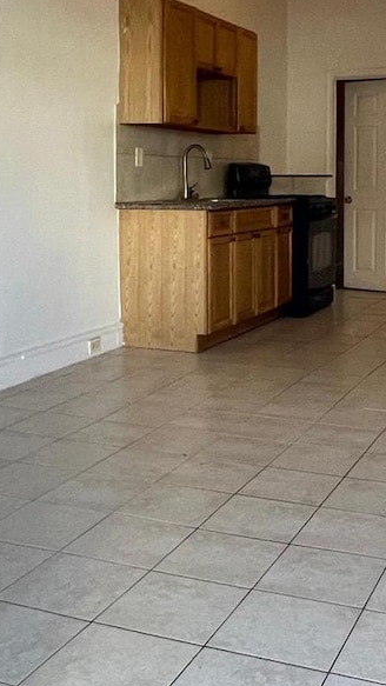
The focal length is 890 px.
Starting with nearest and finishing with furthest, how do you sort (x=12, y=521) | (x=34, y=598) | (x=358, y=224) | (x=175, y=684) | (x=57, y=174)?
(x=175, y=684), (x=34, y=598), (x=12, y=521), (x=57, y=174), (x=358, y=224)

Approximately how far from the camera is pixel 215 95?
639 centimetres

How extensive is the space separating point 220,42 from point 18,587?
445 centimetres

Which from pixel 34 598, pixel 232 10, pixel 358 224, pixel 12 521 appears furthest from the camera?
pixel 358 224

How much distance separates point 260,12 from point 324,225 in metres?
1.98

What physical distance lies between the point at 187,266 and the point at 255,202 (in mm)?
939

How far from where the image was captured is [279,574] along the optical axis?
2.50m

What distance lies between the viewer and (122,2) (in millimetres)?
5192

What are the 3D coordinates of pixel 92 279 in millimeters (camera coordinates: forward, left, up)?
(5199, 579, 373)

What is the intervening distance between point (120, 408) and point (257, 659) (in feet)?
7.06

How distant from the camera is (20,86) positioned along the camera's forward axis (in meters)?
4.44

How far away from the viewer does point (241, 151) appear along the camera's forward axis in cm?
718

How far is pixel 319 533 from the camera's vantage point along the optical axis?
2.76 meters

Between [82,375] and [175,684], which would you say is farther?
[82,375]

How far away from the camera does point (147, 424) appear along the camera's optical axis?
3.92 meters

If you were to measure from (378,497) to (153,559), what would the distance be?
2.80ft

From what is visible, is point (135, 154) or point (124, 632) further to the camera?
point (135, 154)

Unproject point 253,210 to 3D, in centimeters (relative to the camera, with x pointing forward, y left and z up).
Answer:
(587, -40, 89)

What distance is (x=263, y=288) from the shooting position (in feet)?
20.0

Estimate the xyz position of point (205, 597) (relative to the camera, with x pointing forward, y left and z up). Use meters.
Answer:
(2.38, -0.04, -0.65)

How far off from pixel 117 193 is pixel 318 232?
2.04 metres

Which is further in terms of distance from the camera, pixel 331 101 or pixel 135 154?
pixel 331 101

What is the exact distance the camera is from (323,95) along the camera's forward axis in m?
7.91
